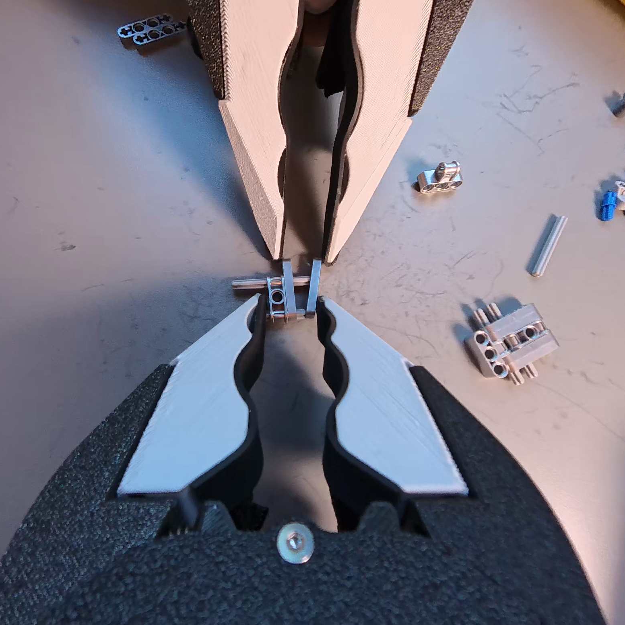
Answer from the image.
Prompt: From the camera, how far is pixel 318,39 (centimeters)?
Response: Approximately 15.2 cm.

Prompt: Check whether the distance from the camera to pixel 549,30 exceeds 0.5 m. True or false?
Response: False.

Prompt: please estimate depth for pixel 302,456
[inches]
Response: Approximately 5.4 in.

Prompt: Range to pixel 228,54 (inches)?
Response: Approximately 4.4 in.

